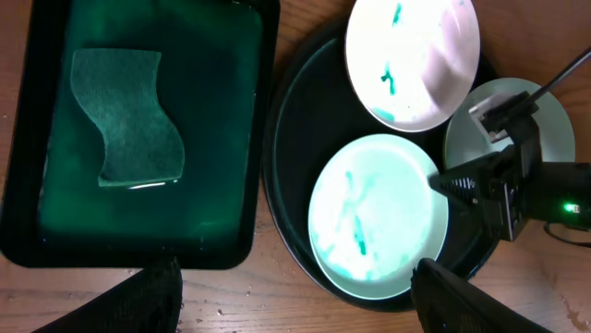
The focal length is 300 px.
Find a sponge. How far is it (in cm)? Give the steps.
Pixel: (114, 72)
Edge pixels: (110, 49), (144, 184)
Size in pixels = sqrt((144 - 110)**2 + (184 - 49)**2) = 139 px
Real size ~ 12.5 cm
Depth = focal length * real size / size in pixels = 300 * 12.5 / 139 = 27.0 cm
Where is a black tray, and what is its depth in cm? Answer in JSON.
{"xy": [320, 118], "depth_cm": 33.4}
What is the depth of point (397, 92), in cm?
35.8
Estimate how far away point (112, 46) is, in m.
0.270
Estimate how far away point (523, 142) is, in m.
0.277
